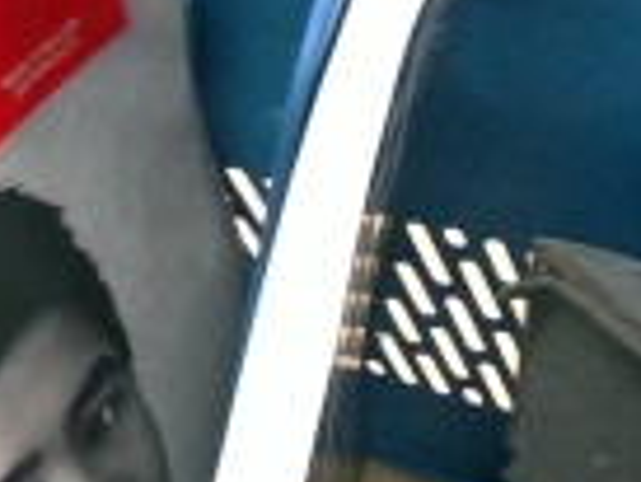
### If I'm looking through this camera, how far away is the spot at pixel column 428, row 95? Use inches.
approx. 9.3 in

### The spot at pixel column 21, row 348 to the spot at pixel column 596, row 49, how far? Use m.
approx. 0.134 m

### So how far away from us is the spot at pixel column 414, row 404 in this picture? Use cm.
approx. 35.0 cm

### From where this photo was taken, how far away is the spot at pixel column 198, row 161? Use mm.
approx. 253 mm

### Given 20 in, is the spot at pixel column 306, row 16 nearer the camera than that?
yes

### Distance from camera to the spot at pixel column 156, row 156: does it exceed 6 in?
yes

